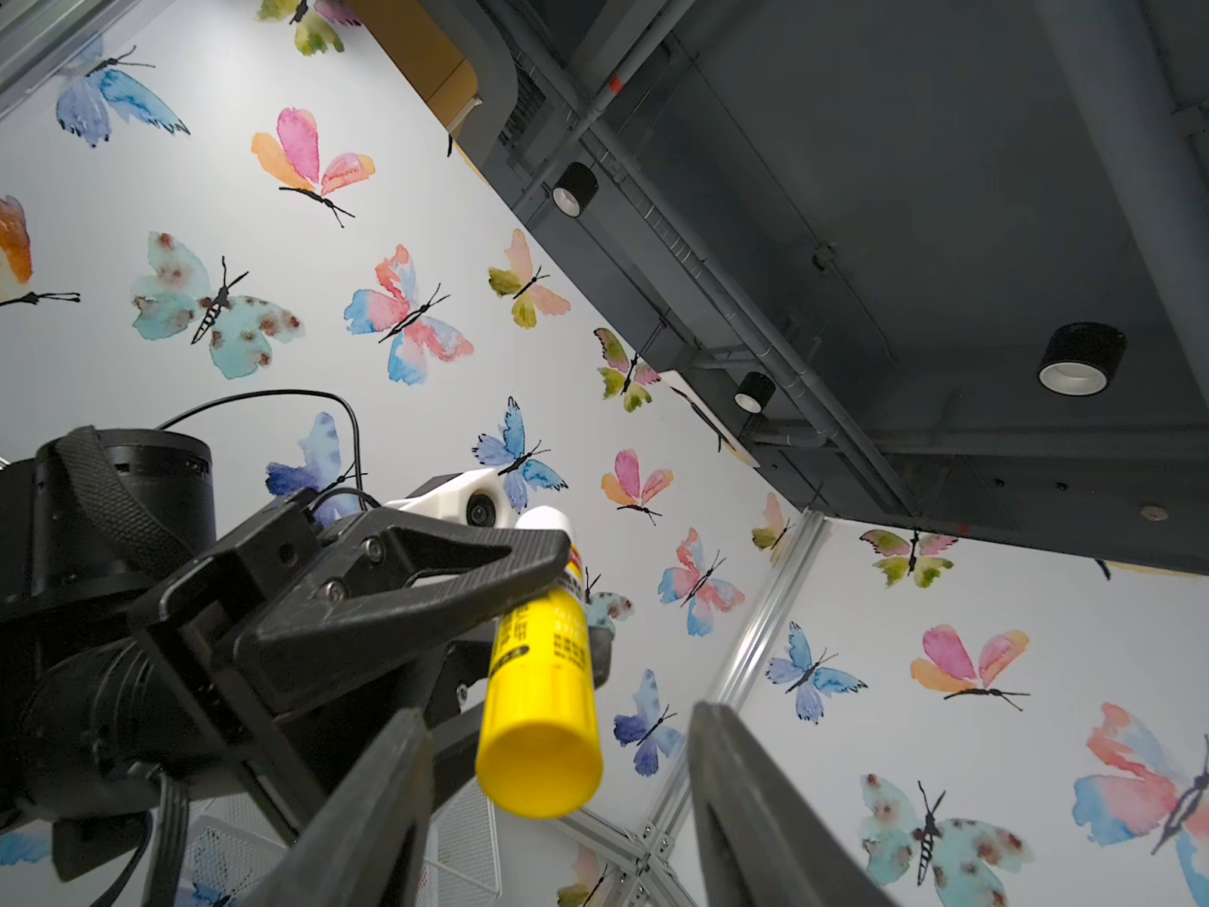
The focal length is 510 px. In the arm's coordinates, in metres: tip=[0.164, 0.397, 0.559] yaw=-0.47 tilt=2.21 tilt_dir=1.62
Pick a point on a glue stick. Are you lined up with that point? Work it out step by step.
Glue stick: at (543, 708)
Going straight down, the gripper lands at: (553, 739)
Error right in the picture ~ -0.004 m
Error up in the picture ~ -0.007 m (measured parallel to the ground, though from here the point appears above the landing spot)
Picture right, in the arm's axes = (cos(yaw), sin(yaw)) = (cos(-0.47), sin(-0.47)) = (0.892, -0.453)
Picture up, in the arm's axes = (-sin(yaw), cos(yaw)) = (0.453, 0.892)
Move = error right * picture right + error up * picture up = -0.004 * (0.892, -0.453) + (-0.007) * (0.453, 0.892) = (-0.007, -0.004) m
Target = tip + move = (0.164, 0.397) + (-0.007, -0.004) = (0.157, 0.393) m
Length of the move = sqrt((-0.007)**2 + (-0.004)**2) = 0.008 m
Lined up (within 0.02 m)? 0.008 < 0.02, so yes
